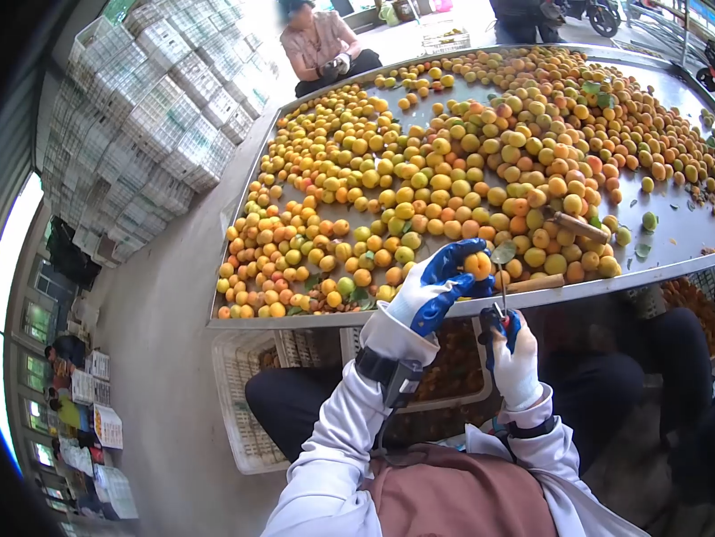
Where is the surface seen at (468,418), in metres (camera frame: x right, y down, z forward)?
(0.329, 0.467, 0.705)

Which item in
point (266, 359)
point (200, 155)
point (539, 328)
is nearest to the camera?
point (539, 328)

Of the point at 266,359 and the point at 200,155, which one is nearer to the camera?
the point at 266,359

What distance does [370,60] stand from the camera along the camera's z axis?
1.06 m

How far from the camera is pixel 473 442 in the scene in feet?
1.23

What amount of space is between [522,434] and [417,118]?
0.92m

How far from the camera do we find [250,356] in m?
1.05

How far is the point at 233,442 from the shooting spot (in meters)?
0.72

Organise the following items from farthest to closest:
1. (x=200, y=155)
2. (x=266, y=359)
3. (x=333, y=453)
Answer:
(x=200, y=155) > (x=266, y=359) > (x=333, y=453)

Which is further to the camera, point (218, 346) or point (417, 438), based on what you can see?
point (218, 346)

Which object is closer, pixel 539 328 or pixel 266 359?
pixel 539 328

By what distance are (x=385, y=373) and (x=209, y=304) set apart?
629 millimetres

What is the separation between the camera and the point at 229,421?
0.77m

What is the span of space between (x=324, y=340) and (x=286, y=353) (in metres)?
0.23

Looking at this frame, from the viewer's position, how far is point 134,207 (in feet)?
5.96

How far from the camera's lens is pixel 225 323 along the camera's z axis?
66.7cm

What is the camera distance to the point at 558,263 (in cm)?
39.5

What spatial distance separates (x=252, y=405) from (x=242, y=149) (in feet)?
7.04

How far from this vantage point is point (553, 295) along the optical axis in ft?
1.18

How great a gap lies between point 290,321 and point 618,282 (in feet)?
2.17

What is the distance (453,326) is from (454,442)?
0.33m

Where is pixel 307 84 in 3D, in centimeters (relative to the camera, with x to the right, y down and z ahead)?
(-27.2, -89.5, 111.3)

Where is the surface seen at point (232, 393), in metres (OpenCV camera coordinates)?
(-0.477, 0.458, 0.871)
